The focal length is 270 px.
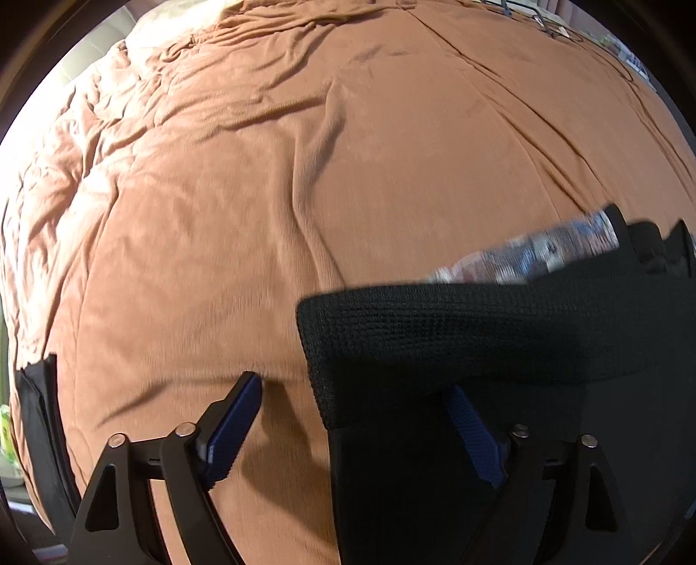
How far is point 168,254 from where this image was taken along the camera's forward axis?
0.500 feet

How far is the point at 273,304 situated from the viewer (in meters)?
0.13

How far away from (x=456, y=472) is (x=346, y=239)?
0.12 metres

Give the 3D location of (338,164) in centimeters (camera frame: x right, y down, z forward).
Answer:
(-0.7, -8.3, 14.9)

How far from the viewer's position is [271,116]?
0.18 m

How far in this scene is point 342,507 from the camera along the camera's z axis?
0.307 feet

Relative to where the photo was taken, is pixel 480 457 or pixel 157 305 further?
pixel 157 305

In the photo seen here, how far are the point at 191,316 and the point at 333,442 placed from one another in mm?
102

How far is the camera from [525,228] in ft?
0.40

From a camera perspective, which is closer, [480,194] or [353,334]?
[353,334]

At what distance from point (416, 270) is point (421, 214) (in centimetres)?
3.3

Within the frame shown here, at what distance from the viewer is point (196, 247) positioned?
14.9cm

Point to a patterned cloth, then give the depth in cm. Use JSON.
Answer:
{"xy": [543, 252], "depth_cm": 11.1}

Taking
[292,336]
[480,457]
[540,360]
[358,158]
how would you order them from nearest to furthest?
[480,457] → [540,360] → [292,336] → [358,158]

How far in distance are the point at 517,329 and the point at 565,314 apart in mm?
24

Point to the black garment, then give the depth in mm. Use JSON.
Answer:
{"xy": [478, 330], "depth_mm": 82}

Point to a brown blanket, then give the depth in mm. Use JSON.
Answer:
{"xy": [270, 183], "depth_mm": 153}

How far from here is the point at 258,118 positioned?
179 millimetres

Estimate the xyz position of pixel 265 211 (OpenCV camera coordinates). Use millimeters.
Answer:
(-50, -52, 147)

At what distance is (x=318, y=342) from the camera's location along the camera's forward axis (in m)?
0.08
